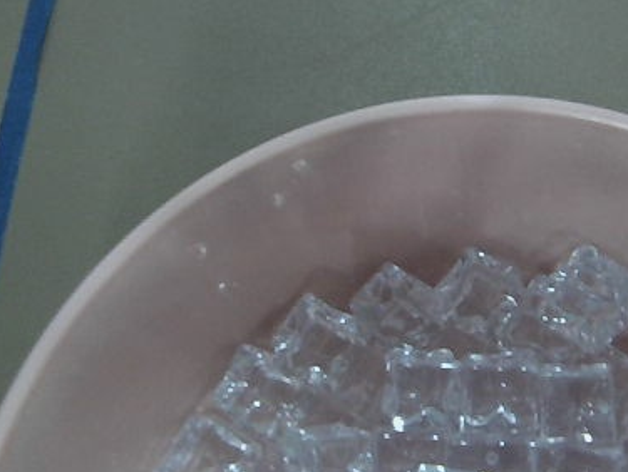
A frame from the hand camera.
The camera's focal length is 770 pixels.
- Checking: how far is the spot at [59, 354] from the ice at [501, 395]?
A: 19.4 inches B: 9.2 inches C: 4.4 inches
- C
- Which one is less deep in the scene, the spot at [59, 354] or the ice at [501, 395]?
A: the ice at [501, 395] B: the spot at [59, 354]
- B
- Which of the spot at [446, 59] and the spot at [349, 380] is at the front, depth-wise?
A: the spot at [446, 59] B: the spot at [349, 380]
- B
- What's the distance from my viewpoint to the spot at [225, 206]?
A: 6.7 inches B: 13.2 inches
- A
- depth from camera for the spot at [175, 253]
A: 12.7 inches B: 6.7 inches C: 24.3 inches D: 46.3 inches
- B
